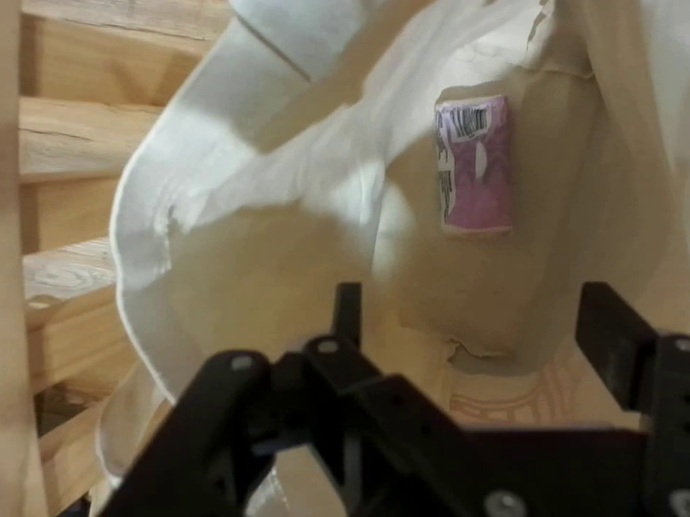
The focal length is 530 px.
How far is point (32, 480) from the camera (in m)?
0.164
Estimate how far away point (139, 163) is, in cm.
15.6
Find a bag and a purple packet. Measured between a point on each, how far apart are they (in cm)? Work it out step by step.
Bag: at (670, 94), depth ~ 16.5 cm
Purple packet: at (471, 119), depth ~ 42.9 cm
Difference across the image ~ 6.4 cm
Depth difference = 42.9 - 16.5 = 26.4 cm
Distance = sqrt(difference across the image**2 + depth difference**2) = sqrt(6.4**2 + 26.4**2) = 27.2 cm
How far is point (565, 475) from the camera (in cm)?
8.5
